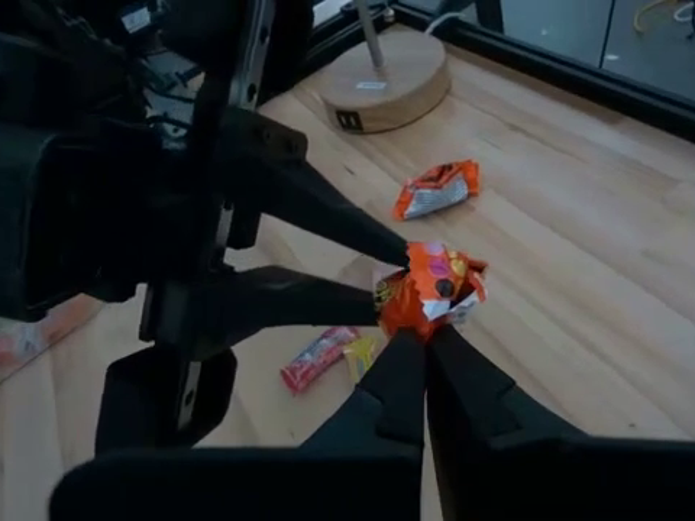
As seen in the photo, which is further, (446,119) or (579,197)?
(446,119)

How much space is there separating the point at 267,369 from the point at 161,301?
0.644 feet

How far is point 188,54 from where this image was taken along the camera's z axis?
0.480ft

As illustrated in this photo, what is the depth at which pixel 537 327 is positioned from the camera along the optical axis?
0.298 metres

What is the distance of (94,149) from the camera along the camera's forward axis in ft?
0.447

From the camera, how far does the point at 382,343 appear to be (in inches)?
12.75

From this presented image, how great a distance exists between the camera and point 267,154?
0.507 feet

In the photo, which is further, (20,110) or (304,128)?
(304,128)

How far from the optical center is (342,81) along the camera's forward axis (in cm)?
50.2

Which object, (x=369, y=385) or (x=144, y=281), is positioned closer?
(x=369, y=385)

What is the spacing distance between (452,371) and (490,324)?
245mm

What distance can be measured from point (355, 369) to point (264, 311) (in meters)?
0.167

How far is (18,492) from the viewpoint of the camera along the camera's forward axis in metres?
0.350

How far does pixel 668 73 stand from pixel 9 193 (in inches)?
80.11

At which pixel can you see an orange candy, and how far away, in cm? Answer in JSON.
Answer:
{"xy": [429, 290], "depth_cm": 10.3}

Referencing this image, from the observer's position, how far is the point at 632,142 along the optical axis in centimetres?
36.7

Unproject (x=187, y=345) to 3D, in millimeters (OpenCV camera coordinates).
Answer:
(-52, 28, 157)

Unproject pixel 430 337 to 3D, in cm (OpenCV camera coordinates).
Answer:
(1.7, 1.6, 9.6)
